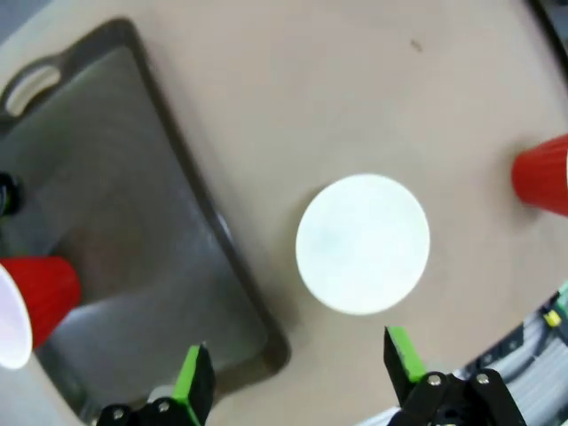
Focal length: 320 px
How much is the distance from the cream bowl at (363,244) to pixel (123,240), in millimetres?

215 mm

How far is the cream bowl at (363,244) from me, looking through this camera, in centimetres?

24.6 cm

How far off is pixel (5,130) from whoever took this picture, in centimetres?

25.7 cm

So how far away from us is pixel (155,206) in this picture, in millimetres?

277 mm

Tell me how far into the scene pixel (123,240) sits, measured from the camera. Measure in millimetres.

279 mm

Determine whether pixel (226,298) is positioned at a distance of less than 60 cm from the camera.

yes

